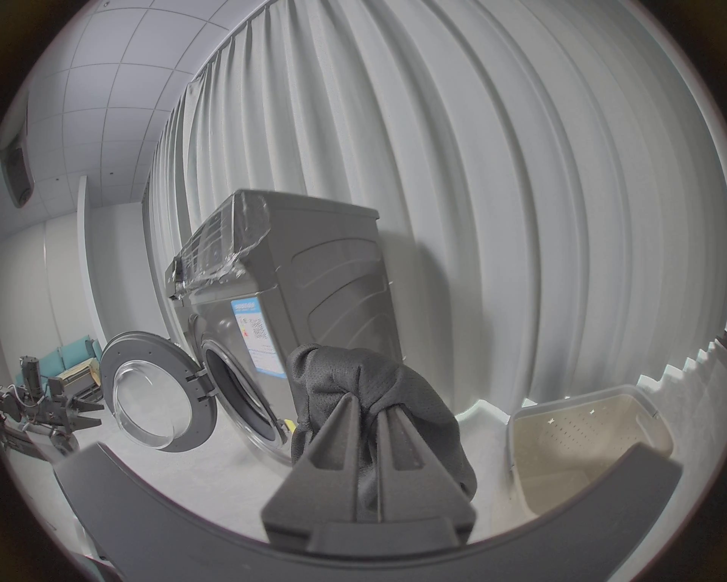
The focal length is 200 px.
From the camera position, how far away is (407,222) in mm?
656

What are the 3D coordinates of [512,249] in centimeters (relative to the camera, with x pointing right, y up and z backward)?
(44.2, 11.9, -49.9)

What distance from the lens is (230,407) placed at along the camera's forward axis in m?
0.478

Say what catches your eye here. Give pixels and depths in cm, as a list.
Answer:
- cloth [340, 380]: 8.5 cm

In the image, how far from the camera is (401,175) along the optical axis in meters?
0.627

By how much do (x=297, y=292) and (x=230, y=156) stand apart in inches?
47.17

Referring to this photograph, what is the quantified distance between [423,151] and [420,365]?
0.756 m

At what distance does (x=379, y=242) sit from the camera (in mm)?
523

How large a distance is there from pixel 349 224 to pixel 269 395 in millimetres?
347

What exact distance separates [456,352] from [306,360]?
2.149 feet

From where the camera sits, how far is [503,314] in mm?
579

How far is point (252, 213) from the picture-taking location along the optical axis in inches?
7.86

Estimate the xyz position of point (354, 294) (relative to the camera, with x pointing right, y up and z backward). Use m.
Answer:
(-0.020, -0.009, -0.379)

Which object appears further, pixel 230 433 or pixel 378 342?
pixel 230 433

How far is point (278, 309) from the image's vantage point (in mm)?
223

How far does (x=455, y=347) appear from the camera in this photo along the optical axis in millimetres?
623

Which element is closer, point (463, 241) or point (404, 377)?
point (404, 377)

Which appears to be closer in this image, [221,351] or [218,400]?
[221,351]
